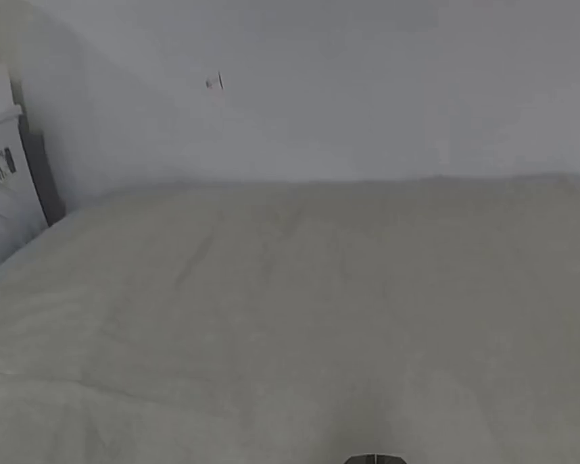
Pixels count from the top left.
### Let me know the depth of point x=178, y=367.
about 14.7 in

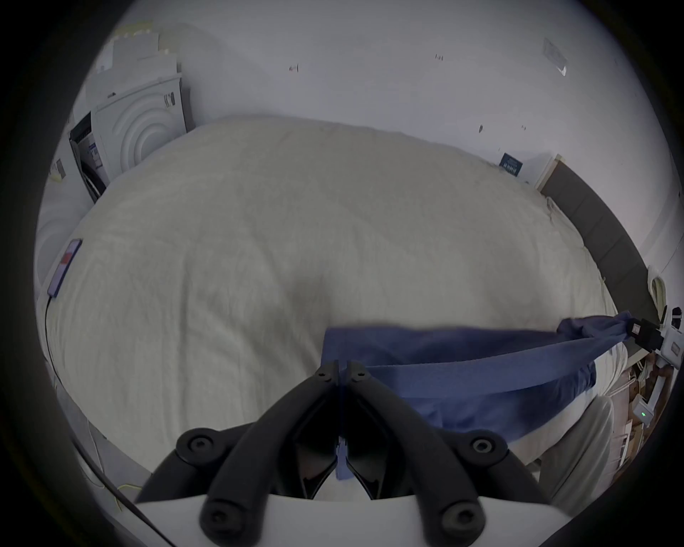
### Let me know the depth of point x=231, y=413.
about 5.7 in

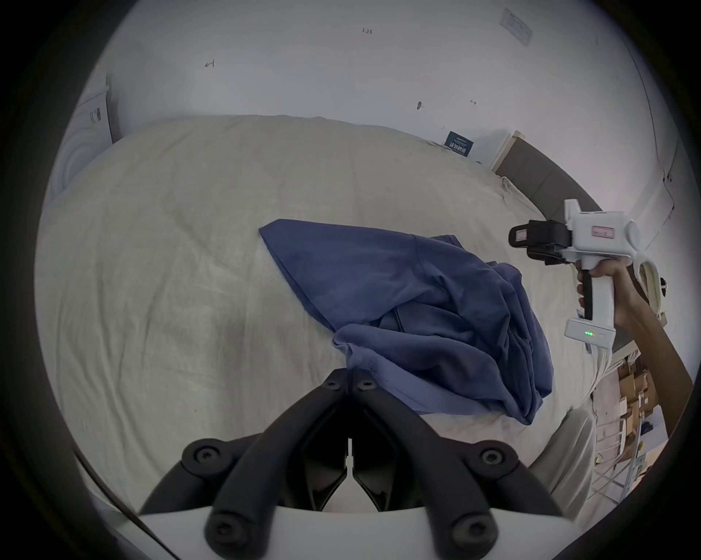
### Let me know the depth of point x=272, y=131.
about 19.3 in

